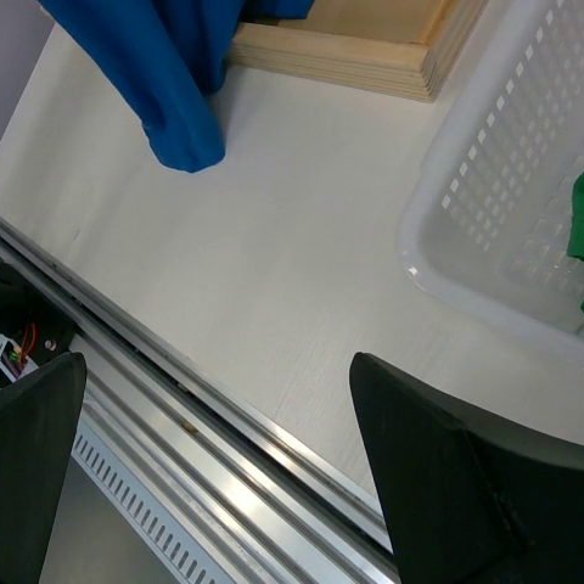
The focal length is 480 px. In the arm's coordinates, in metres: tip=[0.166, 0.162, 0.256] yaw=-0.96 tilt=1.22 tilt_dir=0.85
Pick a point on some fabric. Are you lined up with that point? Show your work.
Fabric: pixel (159, 49)
Where the gripper would land if it went straight down: (405, 398)
Offset right in the image ≈ -0.136 m
Offset up in the image ≈ 0.284 m
Image right, in the arm's axes = (cos(yaw), sin(yaw)) = (cos(-0.96), sin(-0.96)) = (0.574, -0.819)
Image up, in the arm's axes = (-sin(yaw), cos(yaw)) = (0.819, 0.574)
Move = offset right · image right + offset up · image up = -0.136 · (0.574, -0.819) + 0.284 · (0.819, 0.574) = (0.155, 0.274) m
New position = tip + move = (0.166, 0.162) + (0.155, 0.274) = (0.321, 0.436) m
Length of the move = √(0.155² + 0.274²) = 0.315 m
Lined up (within 0.02 m)? 0.315 ≥ 0.02, so no
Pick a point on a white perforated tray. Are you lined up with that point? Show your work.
White perforated tray: pixel (483, 228)
Where the gripper would land if it went straight down: (405, 398)
Offset right in the image ≈ 0.068 m
Offset up in the image ≈ 0.105 m
Image right, in the arm's axes = (cos(yaw), sin(yaw)) = (cos(-0.96), sin(-0.96)) = (0.574, -0.819)
Image up, in the arm's axes = (-sin(yaw), cos(yaw)) = (0.819, 0.574)
Move = offset right · image right + offset up · image up = 0.068 · (0.574, -0.819) + 0.105 · (0.819, 0.574) = (0.125, 0.005) m
New position = tip + move = (0.166, 0.162) + (0.125, 0.005) = (0.291, 0.167) m
Length of the move = √(0.125² + 0.005²) = 0.125 m
Lined up (within 0.02 m)? 0.125 ≥ 0.02, so no
